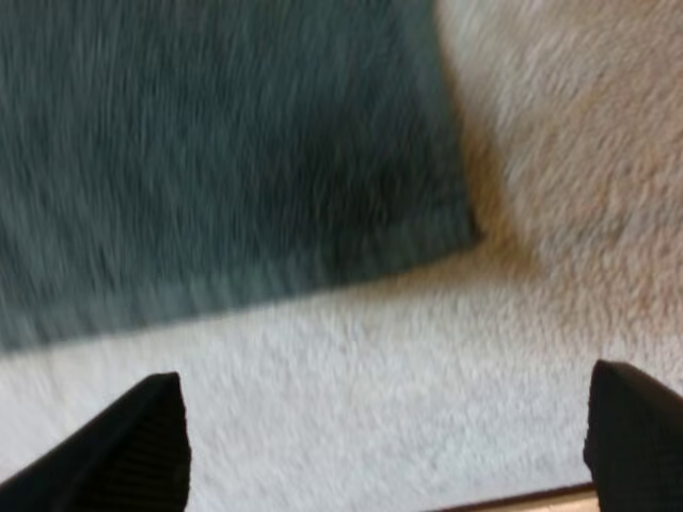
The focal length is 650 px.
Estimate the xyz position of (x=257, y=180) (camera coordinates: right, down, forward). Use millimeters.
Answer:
(-25, -23, 177)

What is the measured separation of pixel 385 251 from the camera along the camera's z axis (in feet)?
0.583

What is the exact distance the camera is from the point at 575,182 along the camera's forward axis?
16.2 centimetres

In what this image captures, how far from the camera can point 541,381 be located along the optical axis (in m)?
0.182

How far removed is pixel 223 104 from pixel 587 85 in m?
0.091

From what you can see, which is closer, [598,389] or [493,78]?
[598,389]

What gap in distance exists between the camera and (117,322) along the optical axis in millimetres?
203

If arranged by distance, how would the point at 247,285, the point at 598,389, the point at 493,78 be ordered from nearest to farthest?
the point at 598,389 < the point at 493,78 < the point at 247,285

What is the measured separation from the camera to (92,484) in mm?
76

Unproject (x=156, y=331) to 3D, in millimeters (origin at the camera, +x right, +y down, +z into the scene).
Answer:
(-60, 20, 202)

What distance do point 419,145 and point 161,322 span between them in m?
0.096

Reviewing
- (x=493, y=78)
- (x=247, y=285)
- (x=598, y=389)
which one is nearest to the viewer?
(x=598, y=389)

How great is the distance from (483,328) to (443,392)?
24 millimetres

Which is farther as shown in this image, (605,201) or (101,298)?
(101,298)

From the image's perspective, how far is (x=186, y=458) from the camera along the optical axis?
4.18 inches

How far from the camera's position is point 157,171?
0.182 m

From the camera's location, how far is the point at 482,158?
164 mm

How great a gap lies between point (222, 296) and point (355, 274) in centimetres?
4.1

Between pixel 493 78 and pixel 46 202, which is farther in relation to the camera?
pixel 46 202

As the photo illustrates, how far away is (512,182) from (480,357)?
51mm

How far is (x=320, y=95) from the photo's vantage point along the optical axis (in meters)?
0.166

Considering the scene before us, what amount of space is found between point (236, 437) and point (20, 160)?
0.347 ft

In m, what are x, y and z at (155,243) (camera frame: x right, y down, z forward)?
(-0.057, -0.007, 0.190)
